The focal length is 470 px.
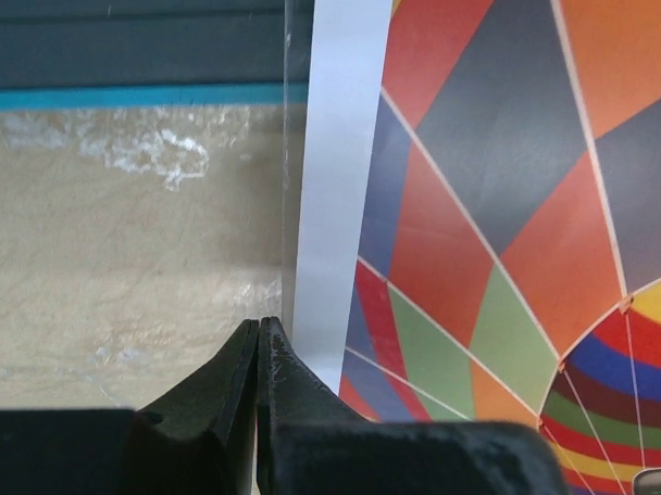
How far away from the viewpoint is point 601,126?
13.4 centimetres

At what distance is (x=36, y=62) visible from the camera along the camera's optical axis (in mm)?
106

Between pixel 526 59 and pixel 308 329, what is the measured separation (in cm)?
9.8

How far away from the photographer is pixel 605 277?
155 millimetres

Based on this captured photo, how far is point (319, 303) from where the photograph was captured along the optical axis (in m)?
0.15

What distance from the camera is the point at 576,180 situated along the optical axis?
0.463 feet

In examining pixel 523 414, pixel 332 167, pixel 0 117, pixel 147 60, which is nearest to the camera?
pixel 147 60

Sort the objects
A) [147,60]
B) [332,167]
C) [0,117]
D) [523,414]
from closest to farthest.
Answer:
[147,60], [332,167], [0,117], [523,414]

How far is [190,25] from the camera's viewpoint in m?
0.11

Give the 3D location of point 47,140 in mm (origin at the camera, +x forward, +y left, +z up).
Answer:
(153, 99, 37)

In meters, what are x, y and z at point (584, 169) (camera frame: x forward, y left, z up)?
(0.140, -0.072, 0.022)

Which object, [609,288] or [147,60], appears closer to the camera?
[147,60]

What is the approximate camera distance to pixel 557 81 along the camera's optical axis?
12.7 cm

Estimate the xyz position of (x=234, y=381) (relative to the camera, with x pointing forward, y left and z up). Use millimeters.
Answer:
(89, 19, -26)

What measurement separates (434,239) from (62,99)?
11.1 centimetres

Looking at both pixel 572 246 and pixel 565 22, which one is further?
pixel 572 246

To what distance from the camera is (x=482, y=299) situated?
0.521 feet

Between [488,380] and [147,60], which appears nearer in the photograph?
[147,60]

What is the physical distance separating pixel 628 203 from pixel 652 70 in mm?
37

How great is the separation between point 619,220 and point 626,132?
2.7 cm

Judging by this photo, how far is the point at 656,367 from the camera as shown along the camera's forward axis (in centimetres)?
17.0

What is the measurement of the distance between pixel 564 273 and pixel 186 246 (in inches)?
5.05

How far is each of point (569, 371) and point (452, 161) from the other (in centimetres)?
9.1
